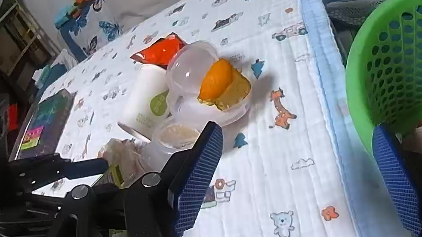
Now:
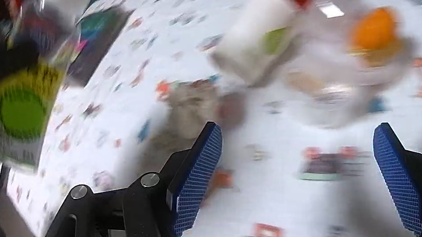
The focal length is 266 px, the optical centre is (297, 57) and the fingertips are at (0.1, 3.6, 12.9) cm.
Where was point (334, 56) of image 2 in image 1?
[199, 106]
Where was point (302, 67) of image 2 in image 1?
[176, 122]
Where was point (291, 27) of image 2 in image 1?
[169, 90]
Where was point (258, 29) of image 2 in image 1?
[144, 97]
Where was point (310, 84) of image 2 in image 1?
[182, 134]
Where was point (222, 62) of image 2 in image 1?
[127, 128]
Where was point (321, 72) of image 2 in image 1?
[189, 122]
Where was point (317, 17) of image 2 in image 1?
[178, 79]
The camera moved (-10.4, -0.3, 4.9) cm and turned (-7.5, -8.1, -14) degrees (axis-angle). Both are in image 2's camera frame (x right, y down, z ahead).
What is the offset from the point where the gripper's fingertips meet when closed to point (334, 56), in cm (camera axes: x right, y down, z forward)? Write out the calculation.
Same point in image 1: (199, 106)
Lens distortion: too large to triangulate
Estimated depth: about 22.5 cm
Right of the camera = (x - centre x) * depth / focal length = (334 - 297) * 22.5 / 266 = 3.1 cm
Down from the camera = (y - centre y) * depth / focal length = (56 - 57) * 22.5 / 266 = -0.1 cm
Offset = (right, down, depth) - fingertips = (3.1, -0.1, 22.5) - (0.1, 3.6, 12.9) = (3.0, -3.7, 9.6) cm
Is that point where the fingertips would close? no
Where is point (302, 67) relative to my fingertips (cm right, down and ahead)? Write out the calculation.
Same point in image 1: (176, 122)
Lens distortion: too large to triangulate
Estimated depth: about 22.4 cm
Right of the camera = (x - centre x) * depth / focal length = (302 - 297) * 22.4 / 266 = 0.4 cm
Down from the camera = (y - centre y) * depth / focal length = (67 - 57) * 22.4 / 266 = 0.8 cm
Offset = (right, down, depth) - fingertips = (0.4, 0.8, 22.4) - (0.1, 3.6, 12.9) = (0.3, -2.8, 9.5) cm
Is that point where the fingertips would close? no
